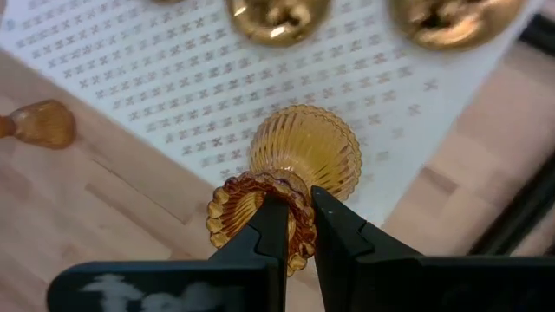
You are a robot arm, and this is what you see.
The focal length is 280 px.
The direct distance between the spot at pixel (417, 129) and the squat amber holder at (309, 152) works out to 7.9 cm.
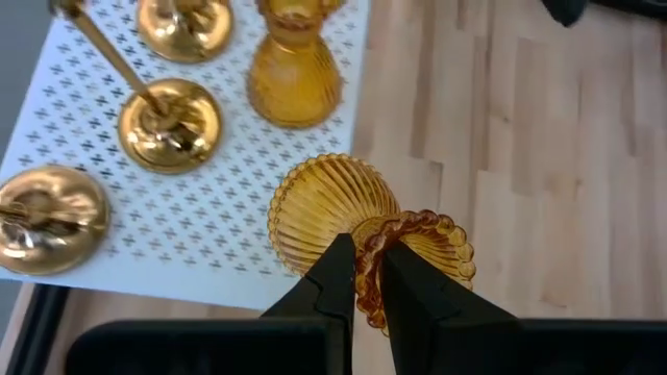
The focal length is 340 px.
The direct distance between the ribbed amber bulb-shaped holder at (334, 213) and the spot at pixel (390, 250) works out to 5.8 cm.
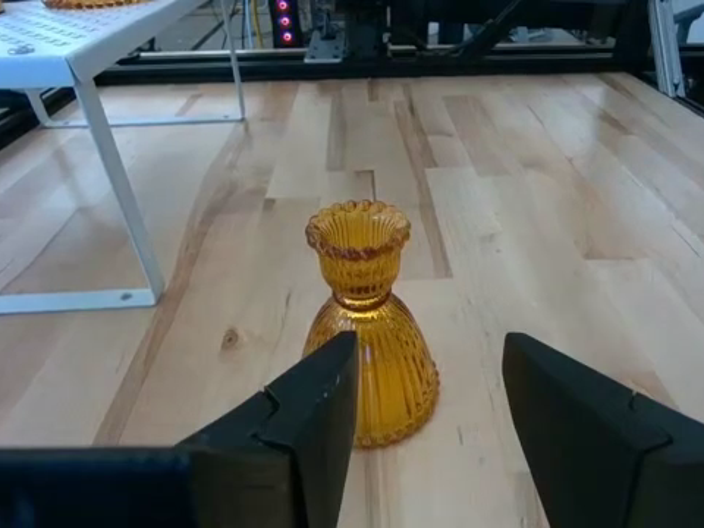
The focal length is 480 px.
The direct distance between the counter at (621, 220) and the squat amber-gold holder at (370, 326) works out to 25.0 cm.
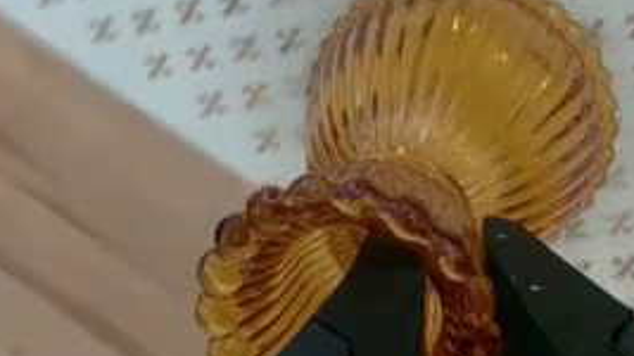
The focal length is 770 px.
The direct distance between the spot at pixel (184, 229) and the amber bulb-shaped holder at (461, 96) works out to 25.0 cm.
